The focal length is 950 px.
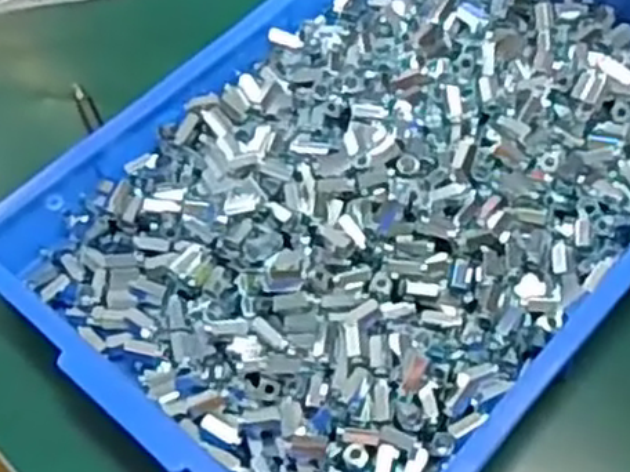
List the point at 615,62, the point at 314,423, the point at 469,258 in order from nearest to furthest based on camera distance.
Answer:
the point at 314,423 → the point at 469,258 → the point at 615,62

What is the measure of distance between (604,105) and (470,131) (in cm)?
8.1

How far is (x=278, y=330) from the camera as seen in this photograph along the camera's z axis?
0.488 meters

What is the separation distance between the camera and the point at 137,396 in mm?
478

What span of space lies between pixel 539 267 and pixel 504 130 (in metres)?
0.092

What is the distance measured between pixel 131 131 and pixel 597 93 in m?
0.278

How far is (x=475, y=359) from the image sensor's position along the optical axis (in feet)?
1.578

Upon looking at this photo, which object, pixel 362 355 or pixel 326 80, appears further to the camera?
pixel 326 80

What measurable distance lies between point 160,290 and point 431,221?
0.153m

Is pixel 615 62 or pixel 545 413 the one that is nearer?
pixel 545 413

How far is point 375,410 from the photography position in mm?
465

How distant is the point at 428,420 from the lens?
463 millimetres

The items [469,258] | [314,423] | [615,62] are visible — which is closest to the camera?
[314,423]

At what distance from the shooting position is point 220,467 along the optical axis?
0.453 m

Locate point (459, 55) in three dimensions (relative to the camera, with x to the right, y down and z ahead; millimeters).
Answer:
(89, -111, 586)

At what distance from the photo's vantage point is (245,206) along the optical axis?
20.62 inches

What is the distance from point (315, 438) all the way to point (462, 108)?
0.221m

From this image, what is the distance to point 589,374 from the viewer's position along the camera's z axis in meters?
0.515

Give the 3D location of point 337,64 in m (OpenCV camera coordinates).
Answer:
(0.014, -0.105, 0.583)

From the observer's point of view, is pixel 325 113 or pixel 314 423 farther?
pixel 325 113

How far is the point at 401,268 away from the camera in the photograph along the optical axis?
50.9cm

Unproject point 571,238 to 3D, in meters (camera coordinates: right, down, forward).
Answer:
(0.140, 0.001, 0.522)

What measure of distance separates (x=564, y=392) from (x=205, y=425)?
193mm
